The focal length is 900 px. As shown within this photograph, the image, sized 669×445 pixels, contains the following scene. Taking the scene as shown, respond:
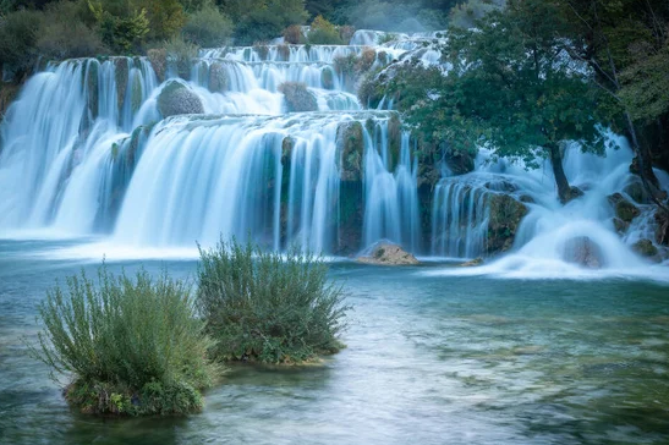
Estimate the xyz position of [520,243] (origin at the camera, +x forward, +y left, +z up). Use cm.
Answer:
(1986, -413, -48)

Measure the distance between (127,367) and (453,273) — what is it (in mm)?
10990

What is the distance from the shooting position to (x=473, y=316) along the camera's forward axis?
13.2 meters

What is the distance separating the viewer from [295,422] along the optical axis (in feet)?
26.1

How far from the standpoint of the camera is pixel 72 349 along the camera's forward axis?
8.17 metres

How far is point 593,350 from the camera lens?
10757 millimetres

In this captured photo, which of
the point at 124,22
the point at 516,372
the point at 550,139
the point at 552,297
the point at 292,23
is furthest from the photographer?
the point at 292,23

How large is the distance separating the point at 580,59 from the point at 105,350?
50.5 feet

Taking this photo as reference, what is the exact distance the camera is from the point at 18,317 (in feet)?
43.1

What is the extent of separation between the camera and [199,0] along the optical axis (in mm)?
47829

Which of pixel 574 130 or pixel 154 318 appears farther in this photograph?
pixel 574 130

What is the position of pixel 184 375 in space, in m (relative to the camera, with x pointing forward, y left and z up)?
(8.52, 1.43, -1.46)

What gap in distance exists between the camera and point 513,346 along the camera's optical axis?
1095 cm

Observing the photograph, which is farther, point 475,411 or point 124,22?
point 124,22

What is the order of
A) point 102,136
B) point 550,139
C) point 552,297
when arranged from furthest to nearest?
point 102,136
point 550,139
point 552,297

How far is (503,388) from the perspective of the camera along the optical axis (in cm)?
903

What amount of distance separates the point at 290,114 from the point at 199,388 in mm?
17741

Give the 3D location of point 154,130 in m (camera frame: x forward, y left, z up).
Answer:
(26.40, 5.29, 2.72)

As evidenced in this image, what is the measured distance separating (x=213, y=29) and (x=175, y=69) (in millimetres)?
10118

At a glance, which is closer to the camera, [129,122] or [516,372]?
[516,372]

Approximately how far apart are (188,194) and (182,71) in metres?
9.20

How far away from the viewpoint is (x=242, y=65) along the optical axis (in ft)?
108

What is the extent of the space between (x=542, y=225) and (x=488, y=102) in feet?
10.1
